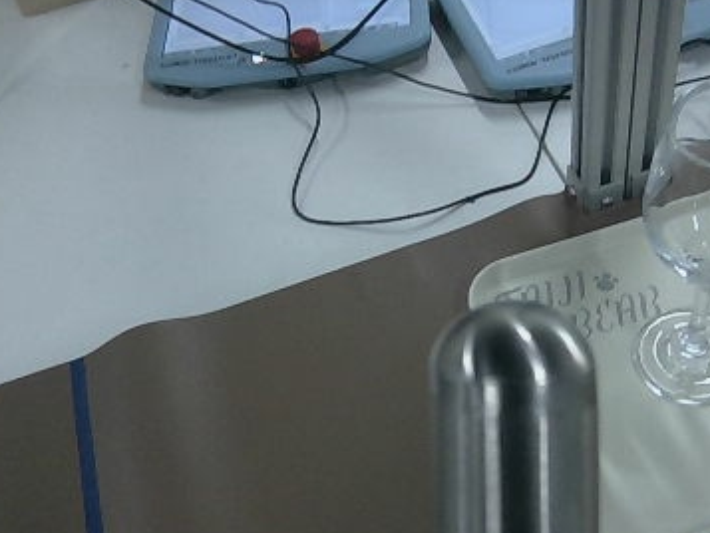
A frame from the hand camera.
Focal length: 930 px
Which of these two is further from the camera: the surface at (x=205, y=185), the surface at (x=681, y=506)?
The more distant is the surface at (x=205, y=185).

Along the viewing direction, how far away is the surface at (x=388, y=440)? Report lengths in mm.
I'd say 570 millimeters.

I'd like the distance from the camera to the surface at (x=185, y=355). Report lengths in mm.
Around 641 millimeters.

